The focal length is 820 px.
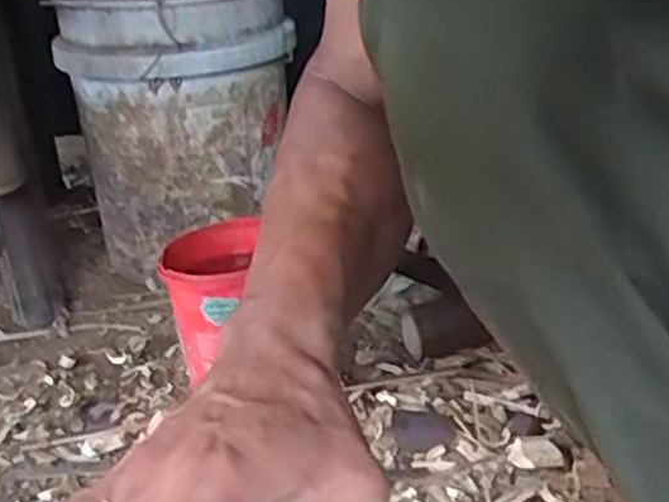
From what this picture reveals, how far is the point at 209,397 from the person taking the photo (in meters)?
0.281

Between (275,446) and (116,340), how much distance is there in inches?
29.09

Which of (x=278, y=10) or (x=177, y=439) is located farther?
(x=278, y=10)

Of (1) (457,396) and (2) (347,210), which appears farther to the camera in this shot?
(1) (457,396)

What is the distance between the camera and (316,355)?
303 millimetres

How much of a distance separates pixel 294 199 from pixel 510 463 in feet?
1.383

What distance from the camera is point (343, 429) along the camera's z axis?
11.02 inches

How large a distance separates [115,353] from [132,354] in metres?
0.021

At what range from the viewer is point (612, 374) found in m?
0.228

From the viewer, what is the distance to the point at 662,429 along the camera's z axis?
0.240m

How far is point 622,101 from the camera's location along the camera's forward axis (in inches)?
7.44

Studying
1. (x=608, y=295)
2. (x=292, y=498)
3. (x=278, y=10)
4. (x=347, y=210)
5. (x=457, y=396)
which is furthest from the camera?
(x=278, y=10)

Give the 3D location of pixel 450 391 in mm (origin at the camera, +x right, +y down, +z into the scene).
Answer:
(114, 138, 808)

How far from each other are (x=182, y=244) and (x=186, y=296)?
8.1cm

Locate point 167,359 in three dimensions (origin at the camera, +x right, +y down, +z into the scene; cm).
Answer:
(-18.6, 12.1, 90.4)

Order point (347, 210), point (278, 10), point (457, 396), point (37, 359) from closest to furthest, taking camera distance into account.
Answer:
point (347, 210), point (457, 396), point (37, 359), point (278, 10)

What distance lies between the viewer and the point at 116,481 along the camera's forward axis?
0.878 ft

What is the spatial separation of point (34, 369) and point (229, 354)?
680 millimetres

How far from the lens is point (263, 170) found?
106.4 cm

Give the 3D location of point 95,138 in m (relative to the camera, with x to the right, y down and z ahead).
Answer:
(-0.303, -0.143, 1.028)

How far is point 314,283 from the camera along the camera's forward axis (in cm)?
32.8

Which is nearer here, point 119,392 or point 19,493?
point 19,493

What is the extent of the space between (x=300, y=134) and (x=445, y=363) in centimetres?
48.5
